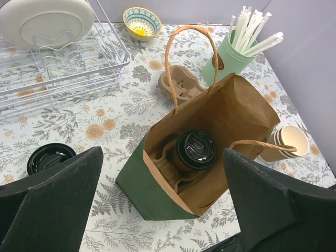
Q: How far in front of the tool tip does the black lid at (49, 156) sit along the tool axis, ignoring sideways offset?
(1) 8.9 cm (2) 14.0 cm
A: (2) 14.0 cm
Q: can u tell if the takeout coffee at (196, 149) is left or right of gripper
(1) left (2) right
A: (2) right
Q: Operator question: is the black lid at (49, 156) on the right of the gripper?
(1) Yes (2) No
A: (2) No
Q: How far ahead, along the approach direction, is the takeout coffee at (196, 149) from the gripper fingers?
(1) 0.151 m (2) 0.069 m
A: (1) 0.151 m
